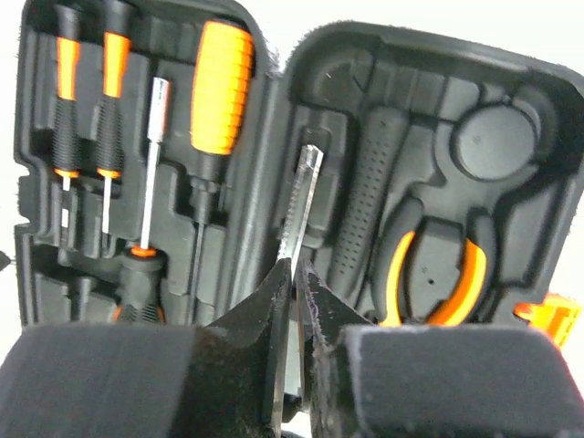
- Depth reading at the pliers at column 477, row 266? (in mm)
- 177 mm
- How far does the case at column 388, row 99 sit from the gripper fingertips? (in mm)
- 104 mm
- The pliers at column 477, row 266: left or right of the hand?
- right
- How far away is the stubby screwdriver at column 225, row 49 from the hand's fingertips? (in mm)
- 109 mm
